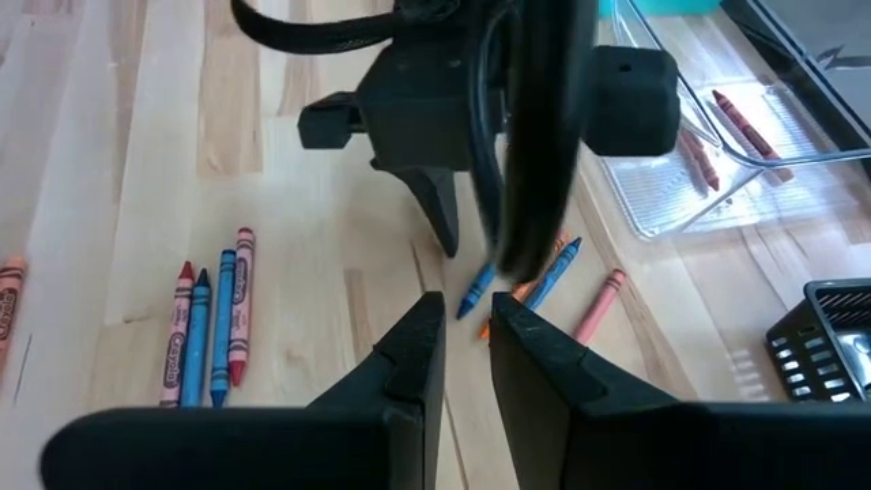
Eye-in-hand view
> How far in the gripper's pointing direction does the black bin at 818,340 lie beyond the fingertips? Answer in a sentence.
The forward distance from the fingertips along the tool axis to the black bin is 3.9 inches.
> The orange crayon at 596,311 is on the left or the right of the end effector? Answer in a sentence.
Aligning the TCP with the orange crayon at 596,311 requires a shift to the right.
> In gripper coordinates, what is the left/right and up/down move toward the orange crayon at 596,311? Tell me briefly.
The gripper should go 3.5 inches right and 3.0 inches down.
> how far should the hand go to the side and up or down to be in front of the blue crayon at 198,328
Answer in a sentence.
To face the blue crayon at 198,328 head-on, the hand should translate 5.4 inches left and 2.8 inches down.
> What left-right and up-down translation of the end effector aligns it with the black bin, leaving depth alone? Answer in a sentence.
Pointing the fingers straight at the black bin calls for a shift of 7.5 inches right and 2.8 inches down.
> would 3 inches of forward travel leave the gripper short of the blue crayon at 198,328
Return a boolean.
true
